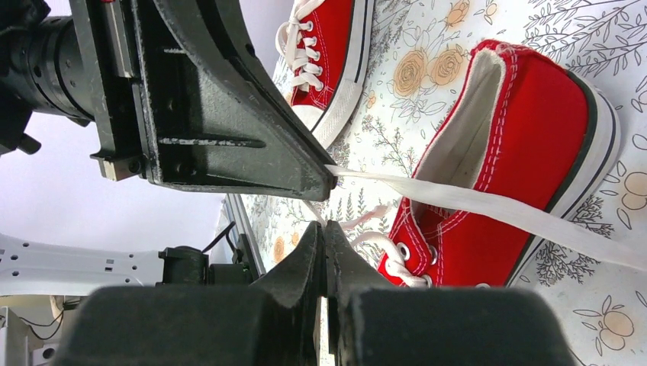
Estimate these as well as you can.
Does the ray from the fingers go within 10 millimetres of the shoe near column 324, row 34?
no
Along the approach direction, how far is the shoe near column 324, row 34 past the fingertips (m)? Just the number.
0.244
